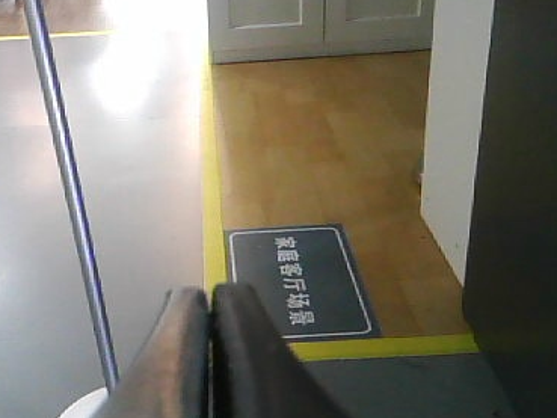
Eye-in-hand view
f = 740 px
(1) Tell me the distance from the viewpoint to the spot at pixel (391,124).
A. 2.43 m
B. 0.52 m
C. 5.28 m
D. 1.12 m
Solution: A.
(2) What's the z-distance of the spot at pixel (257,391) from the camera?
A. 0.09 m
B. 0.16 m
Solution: A.
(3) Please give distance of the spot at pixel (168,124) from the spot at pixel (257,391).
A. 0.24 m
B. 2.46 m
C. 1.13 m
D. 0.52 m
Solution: B.
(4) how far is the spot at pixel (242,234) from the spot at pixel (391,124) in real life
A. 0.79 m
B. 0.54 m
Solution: A.
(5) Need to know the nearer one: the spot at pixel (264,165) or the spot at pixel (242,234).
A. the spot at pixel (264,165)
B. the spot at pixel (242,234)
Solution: B.
